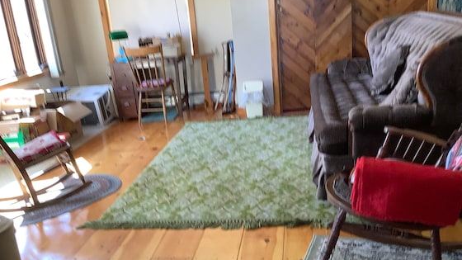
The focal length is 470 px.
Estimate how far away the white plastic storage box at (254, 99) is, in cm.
493.0
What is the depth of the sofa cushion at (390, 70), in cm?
321.5
